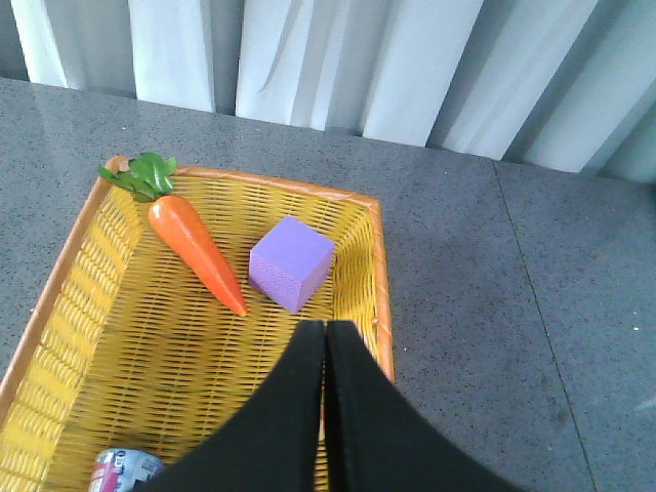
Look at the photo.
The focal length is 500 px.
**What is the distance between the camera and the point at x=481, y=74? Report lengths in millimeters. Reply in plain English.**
In camera coordinates, the point at x=481, y=74 has a depth of 661 millimetres.

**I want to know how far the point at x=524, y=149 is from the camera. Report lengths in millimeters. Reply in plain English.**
Looking through the camera, the point at x=524, y=149 is about 778 millimetres away.

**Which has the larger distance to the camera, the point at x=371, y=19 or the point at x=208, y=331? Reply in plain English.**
Depth comparison of the point at x=371, y=19 and the point at x=208, y=331: the farther is the point at x=371, y=19.

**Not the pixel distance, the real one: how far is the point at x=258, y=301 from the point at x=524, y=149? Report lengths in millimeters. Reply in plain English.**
Measured point to point, the point at x=258, y=301 and the point at x=524, y=149 are 499 millimetres apart.

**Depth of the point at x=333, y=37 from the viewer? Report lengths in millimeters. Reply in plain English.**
The image puts the point at x=333, y=37 at a depth of 618 millimetres.

